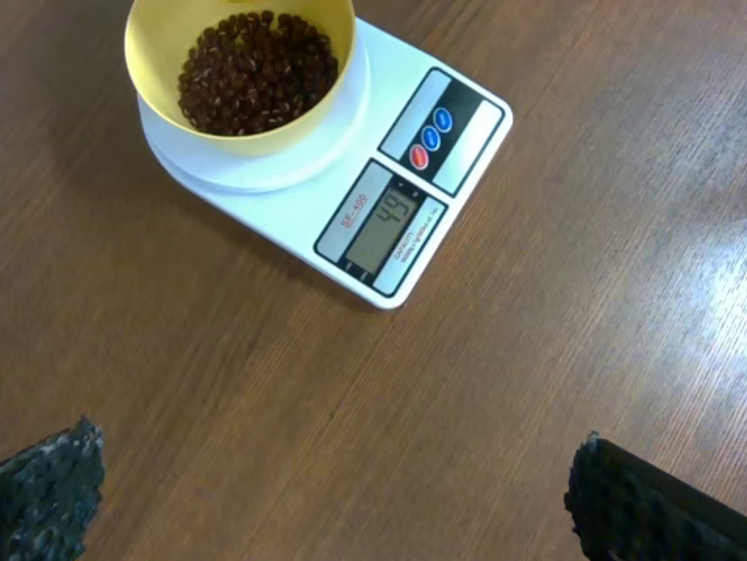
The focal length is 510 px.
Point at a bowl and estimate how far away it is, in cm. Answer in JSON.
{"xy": [167, 22], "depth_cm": 28.2}
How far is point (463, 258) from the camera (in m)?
0.316
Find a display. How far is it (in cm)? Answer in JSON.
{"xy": [394, 213], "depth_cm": 30.4}
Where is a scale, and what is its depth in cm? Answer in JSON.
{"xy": [355, 197], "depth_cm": 30.4}
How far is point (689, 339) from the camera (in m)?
0.300
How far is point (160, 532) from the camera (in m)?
0.291
